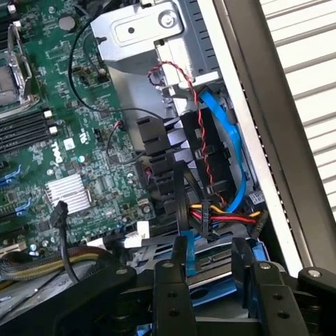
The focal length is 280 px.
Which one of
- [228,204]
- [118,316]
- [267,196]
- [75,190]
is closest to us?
[118,316]

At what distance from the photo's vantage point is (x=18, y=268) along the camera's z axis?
26.8cm

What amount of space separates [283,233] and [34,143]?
30.9cm

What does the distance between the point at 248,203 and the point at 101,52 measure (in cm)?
19.9

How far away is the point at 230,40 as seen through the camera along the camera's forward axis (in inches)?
7.80

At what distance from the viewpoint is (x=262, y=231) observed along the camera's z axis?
224 millimetres

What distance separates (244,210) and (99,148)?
198mm

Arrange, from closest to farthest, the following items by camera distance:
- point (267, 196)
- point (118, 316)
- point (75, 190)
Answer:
1. point (118, 316)
2. point (267, 196)
3. point (75, 190)

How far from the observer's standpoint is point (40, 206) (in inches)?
13.89

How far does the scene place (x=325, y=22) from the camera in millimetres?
366

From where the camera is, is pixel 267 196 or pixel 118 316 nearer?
pixel 118 316

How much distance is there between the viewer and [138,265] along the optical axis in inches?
9.51

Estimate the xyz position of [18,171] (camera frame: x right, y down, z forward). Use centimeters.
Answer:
(-17.9, 0.5, 34.1)

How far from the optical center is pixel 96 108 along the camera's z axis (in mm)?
355

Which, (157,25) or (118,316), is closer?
(118,316)

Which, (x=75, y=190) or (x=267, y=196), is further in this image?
(x=75, y=190)

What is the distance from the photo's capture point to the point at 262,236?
0.741 ft

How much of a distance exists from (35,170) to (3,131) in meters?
0.062

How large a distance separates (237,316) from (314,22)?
386 millimetres

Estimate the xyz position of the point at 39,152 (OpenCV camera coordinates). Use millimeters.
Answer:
(-160, -20, 356)

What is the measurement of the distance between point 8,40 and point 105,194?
0.212 meters

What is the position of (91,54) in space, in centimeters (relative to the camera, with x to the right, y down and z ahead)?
(-9.6, -14.4, 35.6)

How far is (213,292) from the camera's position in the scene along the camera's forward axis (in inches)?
9.23
